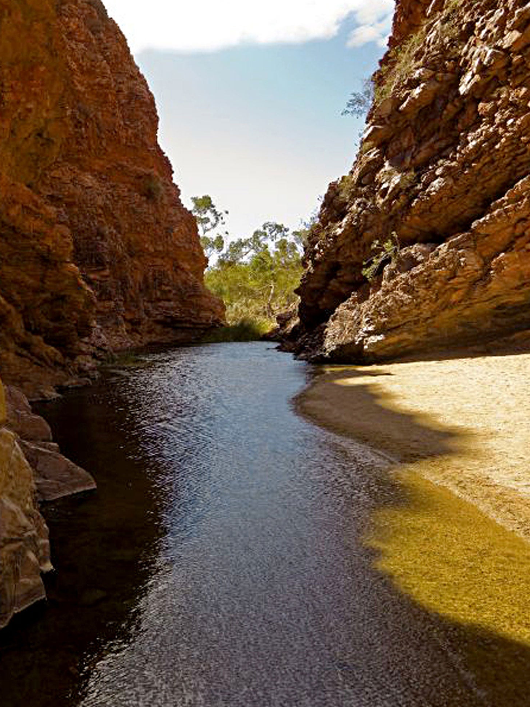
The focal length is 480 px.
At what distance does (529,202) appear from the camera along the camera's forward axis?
18.8m

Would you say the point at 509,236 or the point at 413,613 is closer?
the point at 413,613

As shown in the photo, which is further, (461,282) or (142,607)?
(461,282)

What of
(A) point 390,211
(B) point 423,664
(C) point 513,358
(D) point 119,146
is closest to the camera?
(B) point 423,664

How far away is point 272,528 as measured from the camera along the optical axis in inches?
275

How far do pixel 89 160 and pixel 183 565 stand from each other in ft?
159

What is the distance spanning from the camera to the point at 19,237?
1909 centimetres

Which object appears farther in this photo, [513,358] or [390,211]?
[390,211]

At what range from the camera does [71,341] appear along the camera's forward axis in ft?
79.5

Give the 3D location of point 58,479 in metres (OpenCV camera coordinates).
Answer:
(-3.61, 2.20, 8.35)

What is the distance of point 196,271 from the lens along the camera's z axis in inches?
2281

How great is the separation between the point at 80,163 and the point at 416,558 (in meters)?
48.9

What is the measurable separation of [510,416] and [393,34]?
31.7 metres

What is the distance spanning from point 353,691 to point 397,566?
7.04 feet

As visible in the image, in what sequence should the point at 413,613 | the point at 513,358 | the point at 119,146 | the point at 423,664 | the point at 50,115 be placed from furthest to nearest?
the point at 119,146
the point at 50,115
the point at 513,358
the point at 413,613
the point at 423,664

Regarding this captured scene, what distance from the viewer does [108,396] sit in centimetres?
1819

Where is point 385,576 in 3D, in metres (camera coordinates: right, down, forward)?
(1.42, 2.62, 5.58)

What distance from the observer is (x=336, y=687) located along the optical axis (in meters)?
3.90

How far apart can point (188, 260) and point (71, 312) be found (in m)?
34.1

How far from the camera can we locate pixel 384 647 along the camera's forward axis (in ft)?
14.4

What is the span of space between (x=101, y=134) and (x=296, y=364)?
33.7 meters

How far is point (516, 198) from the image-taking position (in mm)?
19269

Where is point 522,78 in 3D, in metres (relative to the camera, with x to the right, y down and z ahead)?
(10.05, -10.76, 18.76)
